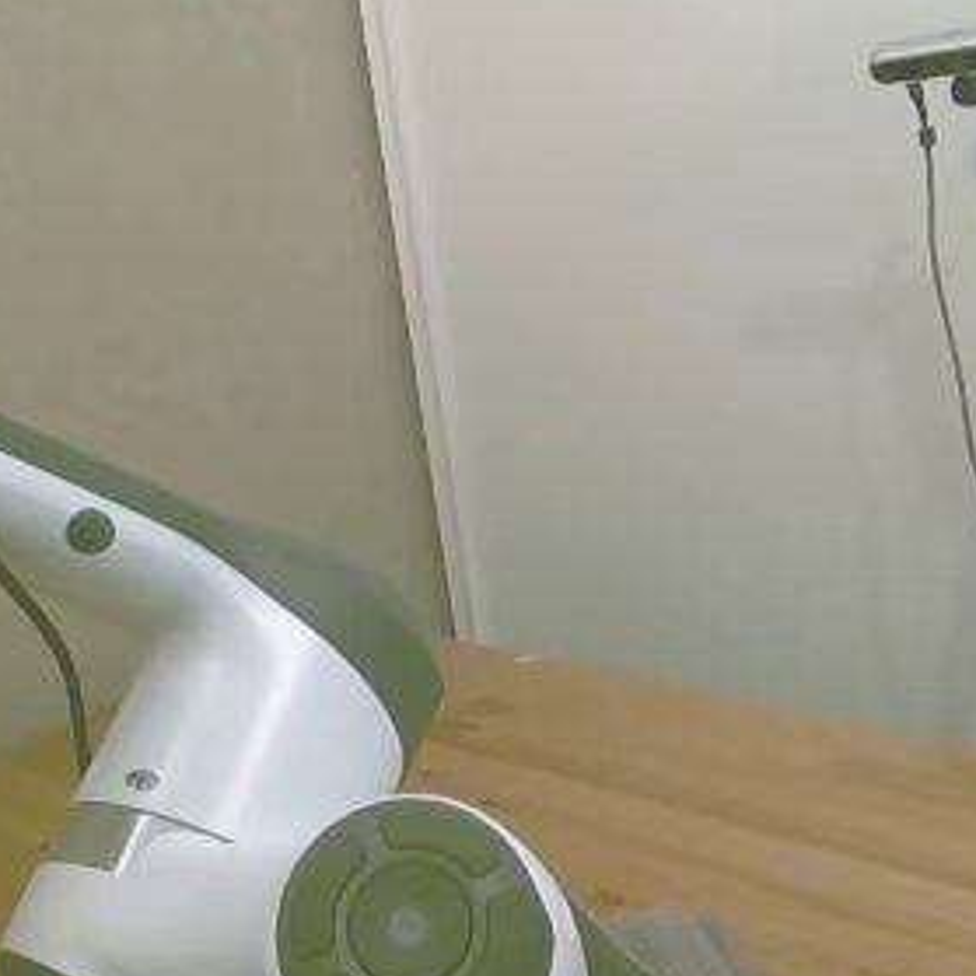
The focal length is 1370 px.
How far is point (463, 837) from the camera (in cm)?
36.4
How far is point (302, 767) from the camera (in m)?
0.421
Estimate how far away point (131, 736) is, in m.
0.427
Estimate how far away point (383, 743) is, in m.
0.446
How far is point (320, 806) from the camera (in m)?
0.421
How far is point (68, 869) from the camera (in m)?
0.401
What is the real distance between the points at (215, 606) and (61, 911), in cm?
10.0
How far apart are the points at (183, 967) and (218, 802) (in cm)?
5.1
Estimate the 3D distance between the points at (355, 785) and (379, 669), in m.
0.038
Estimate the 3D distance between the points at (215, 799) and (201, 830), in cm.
1.2
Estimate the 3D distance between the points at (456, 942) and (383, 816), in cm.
3.8
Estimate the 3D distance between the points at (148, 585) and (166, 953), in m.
0.113
